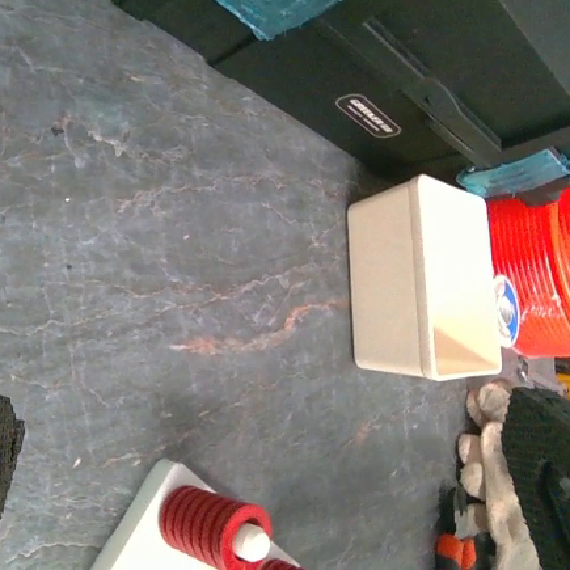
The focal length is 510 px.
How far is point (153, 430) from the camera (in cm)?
27.7
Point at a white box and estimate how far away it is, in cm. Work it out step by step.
Pixel: (419, 243)
Opposite edges: (413, 179), (429, 378)
Apparent span = sqrt((429 - 413)^2 + (378 - 179)^2) = 200 px
Physical span: about 14.0 cm
Distance from the camera = focal length * physical span / apparent span = 510 * 14.0 / 200 = 35.7 cm
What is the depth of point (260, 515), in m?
0.23
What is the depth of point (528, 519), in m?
0.09
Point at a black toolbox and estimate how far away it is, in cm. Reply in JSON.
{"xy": [467, 58], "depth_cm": 30.2}
